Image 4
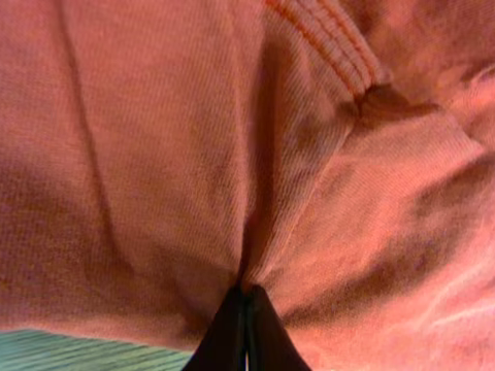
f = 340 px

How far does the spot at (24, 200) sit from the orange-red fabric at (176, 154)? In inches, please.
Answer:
1.3 inches
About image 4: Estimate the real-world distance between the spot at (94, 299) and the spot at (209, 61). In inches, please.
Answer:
2.5 inches
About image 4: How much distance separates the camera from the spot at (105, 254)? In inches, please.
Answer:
3.2 inches
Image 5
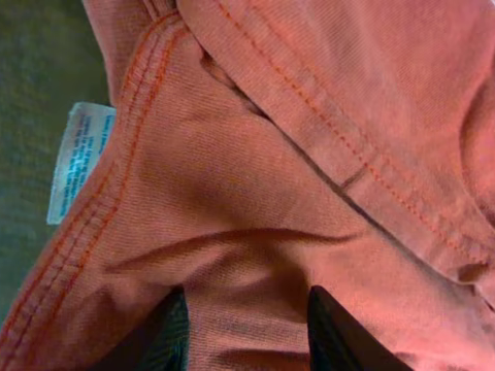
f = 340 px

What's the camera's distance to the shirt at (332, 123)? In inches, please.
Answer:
3.8 inches
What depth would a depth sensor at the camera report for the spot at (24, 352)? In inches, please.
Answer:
3.2 inches
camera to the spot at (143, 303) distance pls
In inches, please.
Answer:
3.6 inches
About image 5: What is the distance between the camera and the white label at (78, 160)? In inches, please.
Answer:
3.6 inches
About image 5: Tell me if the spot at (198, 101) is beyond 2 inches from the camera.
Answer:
yes
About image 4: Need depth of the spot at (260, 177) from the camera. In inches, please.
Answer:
3.6 inches
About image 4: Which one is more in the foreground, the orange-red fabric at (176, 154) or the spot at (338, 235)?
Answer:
the orange-red fabric at (176, 154)
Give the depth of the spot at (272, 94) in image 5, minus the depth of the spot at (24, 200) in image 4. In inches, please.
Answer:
0.8 inches
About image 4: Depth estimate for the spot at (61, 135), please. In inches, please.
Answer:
2.8 inches
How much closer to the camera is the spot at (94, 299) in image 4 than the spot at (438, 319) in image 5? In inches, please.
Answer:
1.5 inches
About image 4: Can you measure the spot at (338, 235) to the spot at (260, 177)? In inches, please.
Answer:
1.3 inches
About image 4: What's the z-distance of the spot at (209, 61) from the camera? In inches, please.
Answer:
3.1 inches
